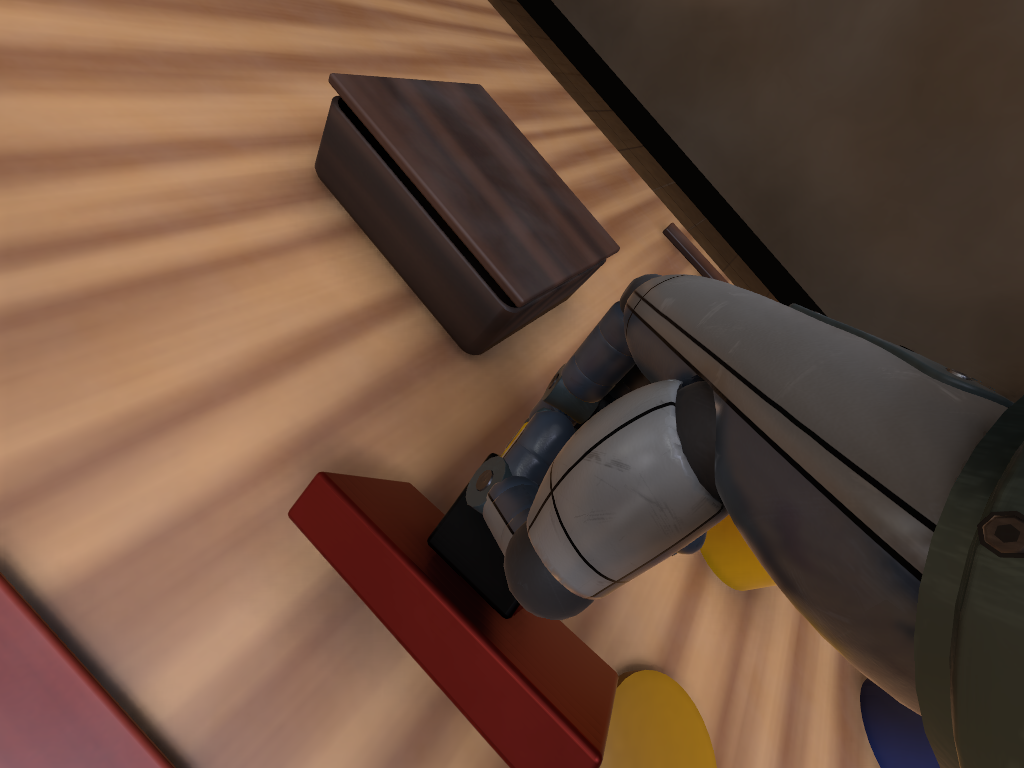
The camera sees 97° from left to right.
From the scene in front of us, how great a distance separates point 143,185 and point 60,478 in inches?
5.79

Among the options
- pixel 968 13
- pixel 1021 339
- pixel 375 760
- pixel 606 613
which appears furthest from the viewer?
pixel 1021 339

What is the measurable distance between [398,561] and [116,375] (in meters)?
0.14

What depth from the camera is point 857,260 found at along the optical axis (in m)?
3.19

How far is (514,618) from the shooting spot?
0.462ft

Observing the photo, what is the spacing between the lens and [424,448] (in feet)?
0.77

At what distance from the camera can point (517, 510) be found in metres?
0.11

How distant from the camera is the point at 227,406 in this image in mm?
193

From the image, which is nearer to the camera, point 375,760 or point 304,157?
point 375,760

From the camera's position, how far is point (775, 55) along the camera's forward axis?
9.715 feet

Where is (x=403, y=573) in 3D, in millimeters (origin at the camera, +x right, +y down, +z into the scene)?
(-30, 53, 128)

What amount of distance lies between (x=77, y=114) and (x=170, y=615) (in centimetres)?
23.9

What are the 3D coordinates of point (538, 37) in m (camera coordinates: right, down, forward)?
(0.173, -2.262, 2.963)

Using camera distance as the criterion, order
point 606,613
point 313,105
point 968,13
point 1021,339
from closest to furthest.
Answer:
1. point 606,613
2. point 313,105
3. point 968,13
4. point 1021,339

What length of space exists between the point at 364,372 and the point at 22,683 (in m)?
0.15

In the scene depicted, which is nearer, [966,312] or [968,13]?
[968,13]

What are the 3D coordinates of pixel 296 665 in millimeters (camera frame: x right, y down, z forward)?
(-78, 102, 164)

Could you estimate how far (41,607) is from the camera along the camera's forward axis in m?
0.14

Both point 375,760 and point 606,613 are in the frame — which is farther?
point 606,613

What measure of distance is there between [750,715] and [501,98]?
22.13 inches

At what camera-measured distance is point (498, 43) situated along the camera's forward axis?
552mm

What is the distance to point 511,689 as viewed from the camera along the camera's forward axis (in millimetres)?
112

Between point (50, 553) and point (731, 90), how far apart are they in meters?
4.05
